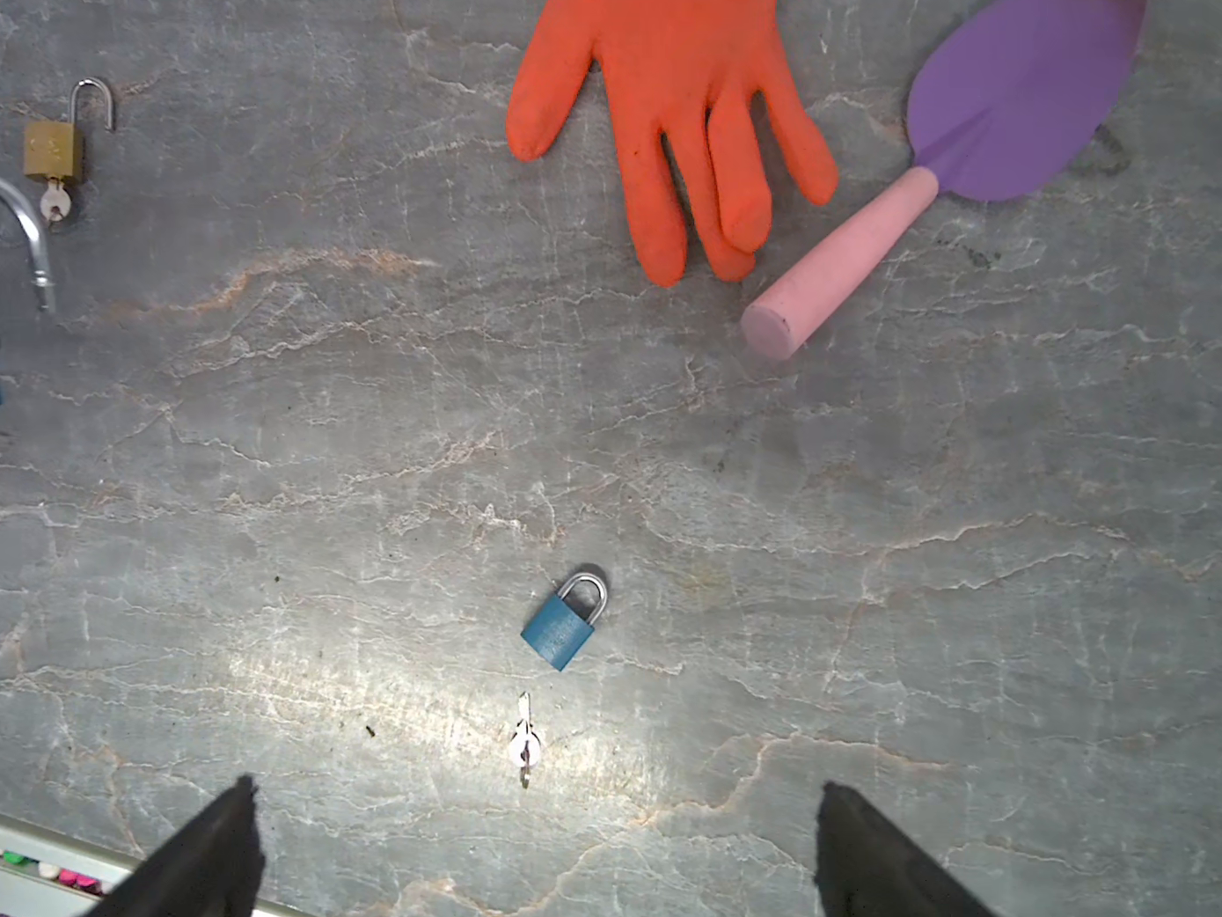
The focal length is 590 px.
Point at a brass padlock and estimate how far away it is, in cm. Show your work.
Location: (48, 137)
Edges: (26, 125), (82, 156)
Size in the image = sqrt((82 - 26)**2 + (156 - 125)**2) = 64 px
True size ~ 3.1 cm
Distance from the camera = focal length * true size / size in the image = 590 * 3.1 / 64 = 28.6 cm
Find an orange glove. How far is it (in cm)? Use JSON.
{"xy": [682, 34], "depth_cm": 25.4}
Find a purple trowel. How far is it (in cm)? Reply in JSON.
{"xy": [1016, 90], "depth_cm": 25.4}
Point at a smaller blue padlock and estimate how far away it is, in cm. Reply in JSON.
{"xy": [559, 628], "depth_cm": 26.6}
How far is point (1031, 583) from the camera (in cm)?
26.2
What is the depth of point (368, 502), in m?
0.285
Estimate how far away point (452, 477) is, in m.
0.281
